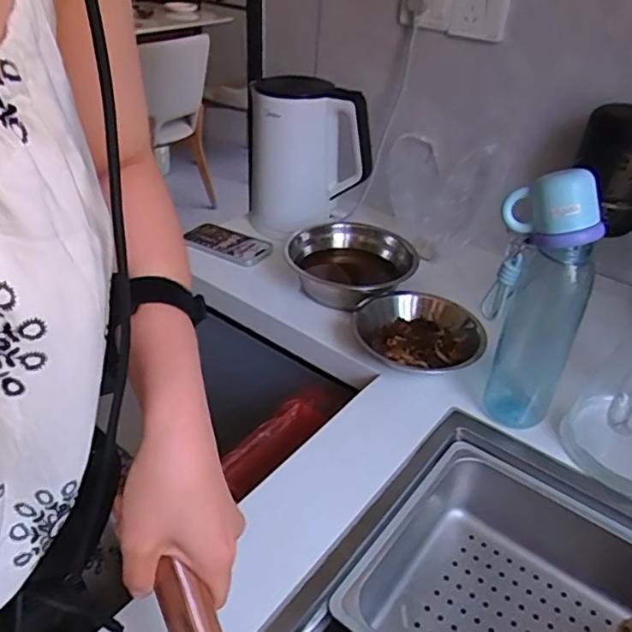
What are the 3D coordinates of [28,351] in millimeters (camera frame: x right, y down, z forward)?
(-138, 17, 271)

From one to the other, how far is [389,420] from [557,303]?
23.4 centimetres

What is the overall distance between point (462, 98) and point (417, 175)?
0.140 meters

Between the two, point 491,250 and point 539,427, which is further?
point 491,250

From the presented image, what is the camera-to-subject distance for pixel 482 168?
2.955 ft

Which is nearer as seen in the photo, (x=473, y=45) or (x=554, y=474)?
(x=554, y=474)

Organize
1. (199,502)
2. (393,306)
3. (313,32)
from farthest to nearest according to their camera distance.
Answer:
(313,32), (393,306), (199,502)

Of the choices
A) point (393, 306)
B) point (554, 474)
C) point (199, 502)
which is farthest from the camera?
point (393, 306)

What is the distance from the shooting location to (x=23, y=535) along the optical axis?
1.190ft

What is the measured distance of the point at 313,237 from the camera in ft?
2.830

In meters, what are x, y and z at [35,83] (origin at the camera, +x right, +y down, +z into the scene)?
(-0.117, -0.097, 0.236)

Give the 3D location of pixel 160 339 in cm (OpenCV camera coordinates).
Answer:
(-10.0, 1.5, 36.2)

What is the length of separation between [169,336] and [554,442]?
46.3 cm

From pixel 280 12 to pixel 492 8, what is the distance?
416mm

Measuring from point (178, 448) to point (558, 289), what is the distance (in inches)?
16.48

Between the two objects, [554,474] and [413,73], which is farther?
[413,73]

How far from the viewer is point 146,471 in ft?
1.120

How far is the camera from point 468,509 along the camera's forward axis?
654 mm

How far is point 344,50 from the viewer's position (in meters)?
0.998

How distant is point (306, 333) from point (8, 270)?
54.2 centimetres

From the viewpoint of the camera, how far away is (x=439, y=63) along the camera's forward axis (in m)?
0.904

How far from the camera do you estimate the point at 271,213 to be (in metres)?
0.972

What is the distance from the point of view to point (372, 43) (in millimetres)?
954
